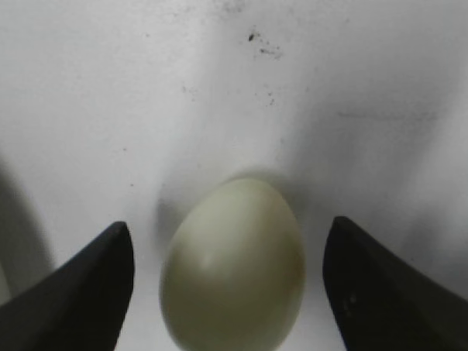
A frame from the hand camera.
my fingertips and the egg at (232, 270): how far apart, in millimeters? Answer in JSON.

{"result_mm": 15}

